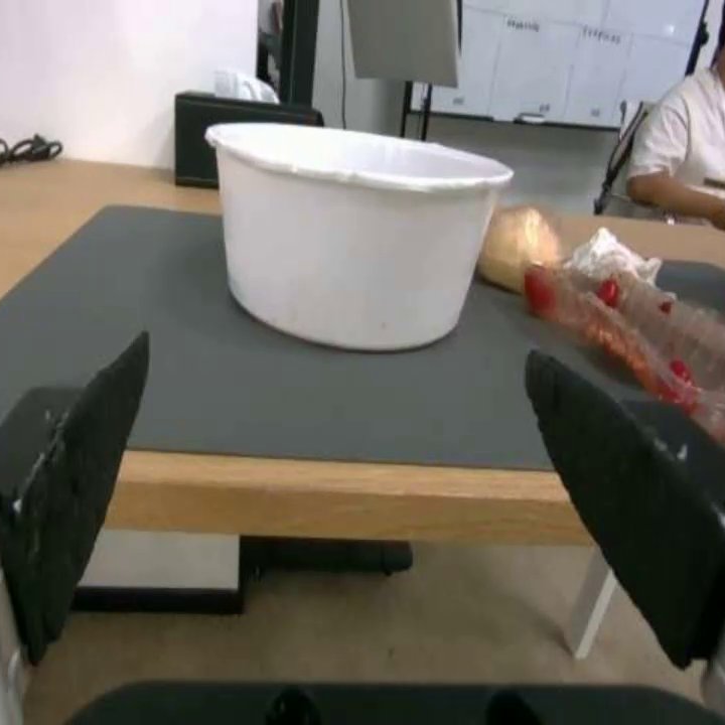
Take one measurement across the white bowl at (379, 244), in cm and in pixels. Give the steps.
Real size ≈ 18.1 cm
Edge pixels: (222, 220), (476, 259)
Apparent size = √((476 − 222)² + (259 − 220)²) = 257 px
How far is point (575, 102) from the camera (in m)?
2.798
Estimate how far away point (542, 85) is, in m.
2.752
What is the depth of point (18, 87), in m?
0.768
